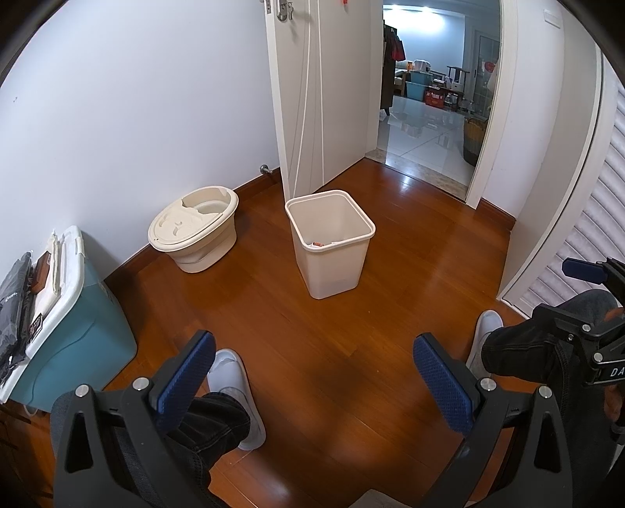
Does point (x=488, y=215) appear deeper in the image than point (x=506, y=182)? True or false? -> true
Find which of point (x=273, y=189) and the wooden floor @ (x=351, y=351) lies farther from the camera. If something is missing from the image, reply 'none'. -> point (x=273, y=189)
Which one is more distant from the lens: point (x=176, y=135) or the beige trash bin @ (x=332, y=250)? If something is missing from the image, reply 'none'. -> point (x=176, y=135)
